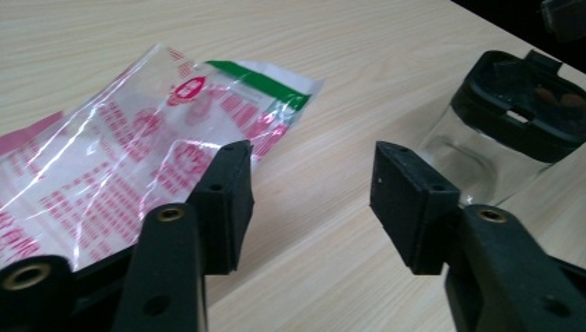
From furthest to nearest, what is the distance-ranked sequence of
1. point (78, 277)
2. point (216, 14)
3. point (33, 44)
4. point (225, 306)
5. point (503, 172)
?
point (216, 14) → point (33, 44) → point (503, 172) → point (225, 306) → point (78, 277)

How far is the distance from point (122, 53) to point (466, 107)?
302 millimetres

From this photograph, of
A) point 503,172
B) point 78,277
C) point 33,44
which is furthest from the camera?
point 33,44

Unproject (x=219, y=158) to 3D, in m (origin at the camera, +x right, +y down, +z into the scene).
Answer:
(-0.024, -0.003, 0.096)

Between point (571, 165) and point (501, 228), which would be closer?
point (501, 228)

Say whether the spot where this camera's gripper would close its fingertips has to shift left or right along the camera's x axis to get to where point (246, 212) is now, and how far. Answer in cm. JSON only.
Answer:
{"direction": "left", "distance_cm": 2.4}

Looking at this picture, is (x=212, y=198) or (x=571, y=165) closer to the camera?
(x=212, y=198)

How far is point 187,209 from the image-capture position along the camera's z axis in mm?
75

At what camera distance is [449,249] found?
0.259ft

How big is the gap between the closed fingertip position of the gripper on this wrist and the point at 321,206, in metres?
0.11

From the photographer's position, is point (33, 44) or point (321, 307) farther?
point (33, 44)

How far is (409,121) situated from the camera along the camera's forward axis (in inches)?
11.51

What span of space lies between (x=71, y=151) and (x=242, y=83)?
0.329 feet

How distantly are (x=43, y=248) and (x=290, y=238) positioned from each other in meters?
0.13

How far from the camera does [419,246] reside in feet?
0.27

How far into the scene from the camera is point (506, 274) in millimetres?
55

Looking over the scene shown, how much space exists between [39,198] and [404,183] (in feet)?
0.55

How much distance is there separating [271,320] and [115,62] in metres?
0.26

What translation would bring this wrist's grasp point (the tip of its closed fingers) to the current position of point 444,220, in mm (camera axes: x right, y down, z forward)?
(30, 7, -35)

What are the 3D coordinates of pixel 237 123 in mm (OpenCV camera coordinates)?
(-32, -24, 173)

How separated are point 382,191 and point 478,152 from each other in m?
0.14

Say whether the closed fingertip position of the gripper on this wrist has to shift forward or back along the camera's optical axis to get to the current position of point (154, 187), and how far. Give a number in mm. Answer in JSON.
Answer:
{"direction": "forward", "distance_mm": 42}

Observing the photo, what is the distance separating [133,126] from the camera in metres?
0.17

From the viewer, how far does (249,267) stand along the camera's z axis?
184mm

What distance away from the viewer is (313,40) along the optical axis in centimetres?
35.5

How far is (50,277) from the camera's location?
5.7 centimetres

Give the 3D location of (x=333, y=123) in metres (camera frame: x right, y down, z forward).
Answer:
(0.037, -0.038, 0.273)
